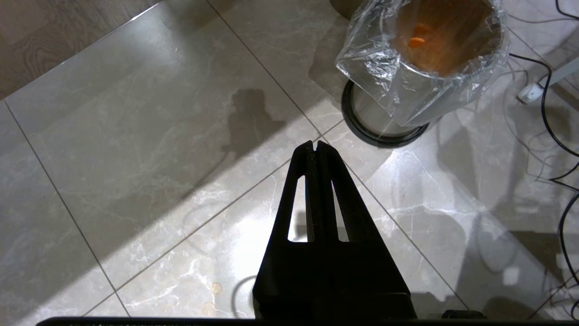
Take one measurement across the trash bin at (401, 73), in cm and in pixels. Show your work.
True size ≈ 23.9 cm
Edges: (344, 73), (499, 73)
Apparent size = 499 - 344 = 155 px
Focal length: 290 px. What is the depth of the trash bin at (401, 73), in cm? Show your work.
Depth = focal length * true size / apparent size = 290 * 23.9 / 155 = 44.7 cm
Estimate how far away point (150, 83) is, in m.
0.79
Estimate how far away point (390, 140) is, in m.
0.72
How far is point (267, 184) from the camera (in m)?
0.72
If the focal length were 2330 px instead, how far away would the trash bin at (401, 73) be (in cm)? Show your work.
Depth = focal length * true size / apparent size = 2330 * 23.9 / 155 = 359.3 cm
